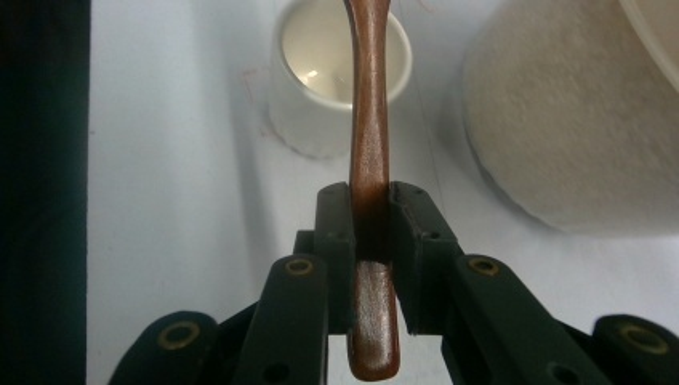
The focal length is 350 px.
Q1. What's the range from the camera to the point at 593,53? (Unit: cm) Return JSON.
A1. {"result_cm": 13}

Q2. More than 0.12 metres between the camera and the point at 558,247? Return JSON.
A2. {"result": true}

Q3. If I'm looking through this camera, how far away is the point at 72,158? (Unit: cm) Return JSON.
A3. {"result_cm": 18}

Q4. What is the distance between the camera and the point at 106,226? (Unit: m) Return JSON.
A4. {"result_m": 0.18}

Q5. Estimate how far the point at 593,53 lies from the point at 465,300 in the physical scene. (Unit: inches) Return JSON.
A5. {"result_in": 5}

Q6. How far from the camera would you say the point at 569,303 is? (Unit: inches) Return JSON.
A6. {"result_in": 9}

